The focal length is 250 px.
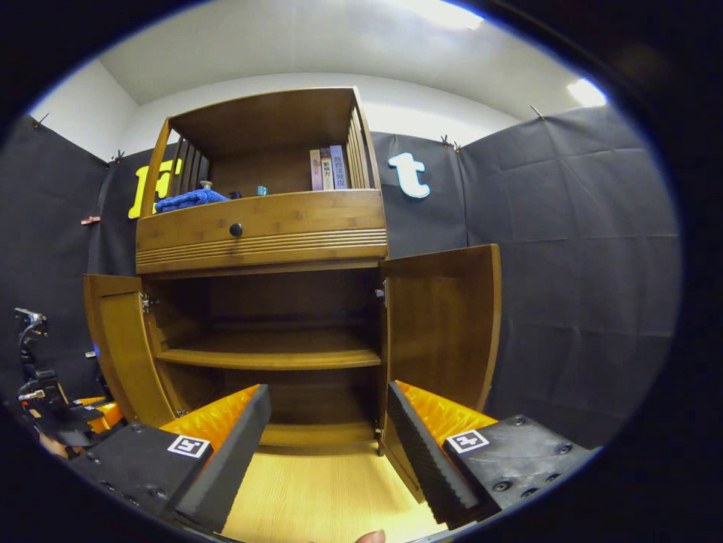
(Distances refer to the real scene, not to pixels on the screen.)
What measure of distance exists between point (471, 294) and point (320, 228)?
0.31 m

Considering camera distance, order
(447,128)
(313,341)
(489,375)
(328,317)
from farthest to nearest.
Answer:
(447,128) > (328,317) > (313,341) > (489,375)

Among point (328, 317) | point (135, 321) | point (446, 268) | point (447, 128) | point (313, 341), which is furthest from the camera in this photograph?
point (447, 128)

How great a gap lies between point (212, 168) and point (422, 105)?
1.37 m

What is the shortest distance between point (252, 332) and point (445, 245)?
944mm

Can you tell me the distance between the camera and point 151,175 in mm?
397

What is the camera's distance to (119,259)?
0.65 meters

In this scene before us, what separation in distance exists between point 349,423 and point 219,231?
656 millimetres

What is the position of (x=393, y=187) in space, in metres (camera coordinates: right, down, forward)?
(0.161, -0.445, 1.066)

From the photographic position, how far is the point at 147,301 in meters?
0.39

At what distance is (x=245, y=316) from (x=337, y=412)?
496 millimetres

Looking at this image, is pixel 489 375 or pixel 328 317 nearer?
pixel 489 375

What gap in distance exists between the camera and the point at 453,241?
3.719 ft

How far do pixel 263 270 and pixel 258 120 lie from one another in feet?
1.94

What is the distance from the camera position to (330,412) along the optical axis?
620 millimetres

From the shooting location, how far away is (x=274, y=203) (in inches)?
16.92

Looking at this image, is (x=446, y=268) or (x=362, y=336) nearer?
(x=446, y=268)

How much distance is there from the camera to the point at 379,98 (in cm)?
114.6

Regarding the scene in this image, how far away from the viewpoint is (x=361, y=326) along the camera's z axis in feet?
2.61

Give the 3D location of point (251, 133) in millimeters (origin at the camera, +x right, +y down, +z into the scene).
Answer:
(-357, -554, 650)

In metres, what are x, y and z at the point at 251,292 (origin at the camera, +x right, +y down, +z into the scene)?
(-0.391, 0.084, 0.789)

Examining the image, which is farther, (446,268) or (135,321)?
(135,321)

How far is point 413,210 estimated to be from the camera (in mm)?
1083
